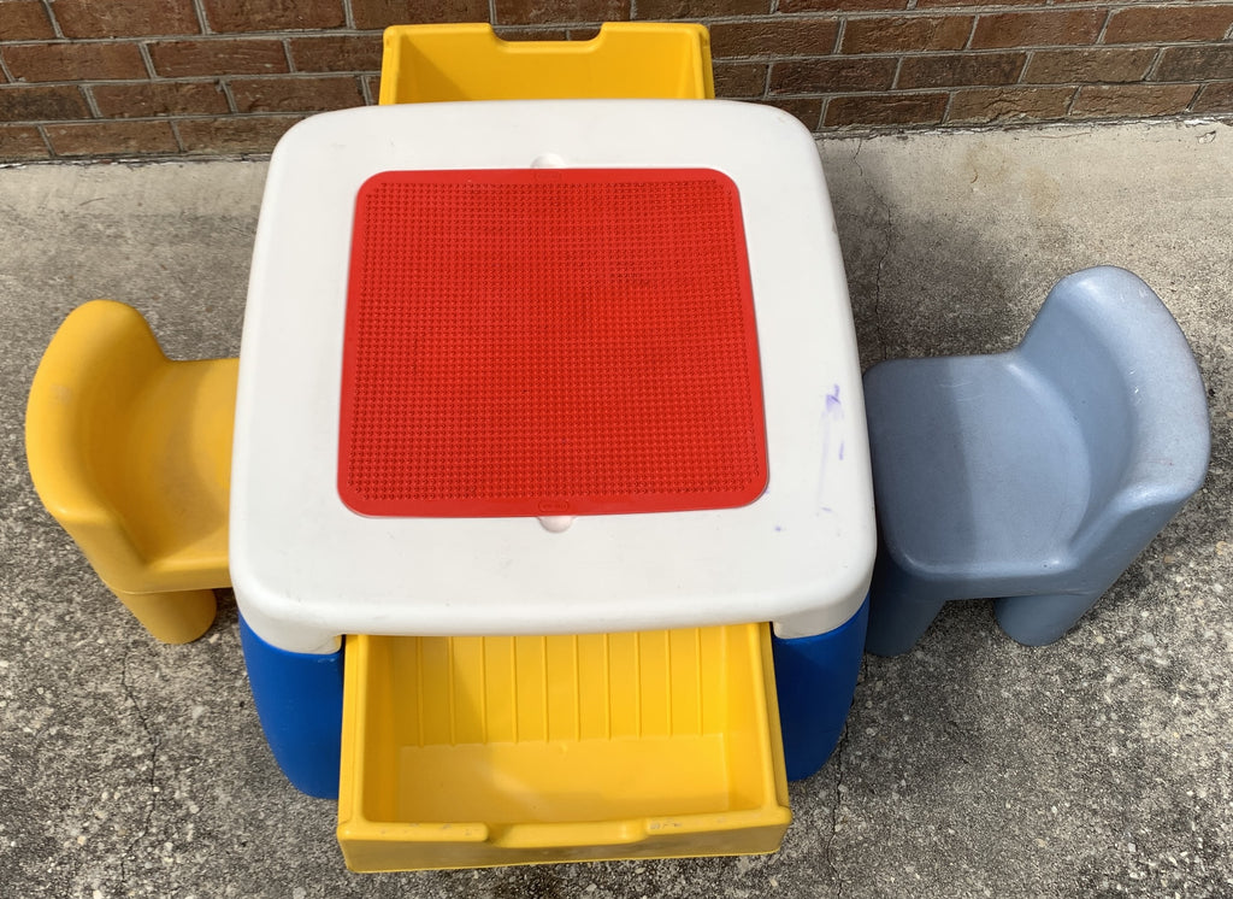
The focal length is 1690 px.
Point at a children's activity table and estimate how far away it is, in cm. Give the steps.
Location: (546, 470)
Edges: (532, 858), (558, 100)
Size in pixels = √((558 - 532)² + (858 - 100)²) = 758 px
True size ≈ 76.1 cm
Distance from the camera = focal length · true size / size in pixels = 1690 · 76.1 / 758 = 169.7 cm
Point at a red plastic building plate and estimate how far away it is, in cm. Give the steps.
Location: (549, 342)
Edges: (346, 351), (756, 339)
Size in pixels = √((756 - 346)² + (351 - 339)²) = 410 px
True size ≈ 41.5 cm
Distance from the camera = focal length · true size / size in pixels = 1690 · 41.5 / 410 = 171.1 cm
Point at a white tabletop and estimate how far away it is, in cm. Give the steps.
Location: (526, 553)
Edges: (236, 416), (857, 391)
Size in pixels = √((857 - 236)² + (416 - 391)²) = 622 px
True size ≈ 60.5 cm
Distance from the camera = focal length · true size / size in pixels = 1690 · 60.5 / 622 = 164.4 cm
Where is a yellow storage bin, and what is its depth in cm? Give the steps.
Location: (560, 750)
Edges: (342, 757), (778, 739)
Size in pixels = √((778 - 342)² + (757 - 739)²) = 436 px
True size ≈ 44.4 cm
Distance from the camera = focal length · true size / size in pixels = 1690 · 44.4 / 436 = 172.1 cm
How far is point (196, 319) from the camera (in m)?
2.32
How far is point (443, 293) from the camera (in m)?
1.74
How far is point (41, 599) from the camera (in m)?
2.07
